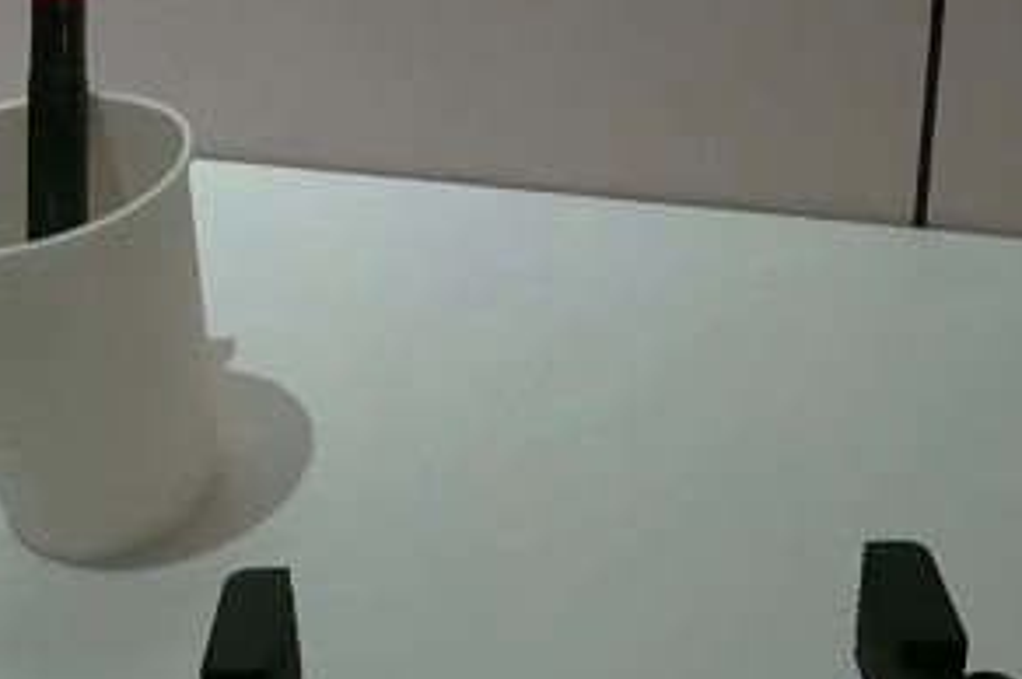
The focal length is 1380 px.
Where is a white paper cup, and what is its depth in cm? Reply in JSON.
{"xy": [68, 351], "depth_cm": 35.1}
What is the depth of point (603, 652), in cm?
36.5
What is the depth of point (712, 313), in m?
0.49
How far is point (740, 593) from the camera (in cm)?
38.1
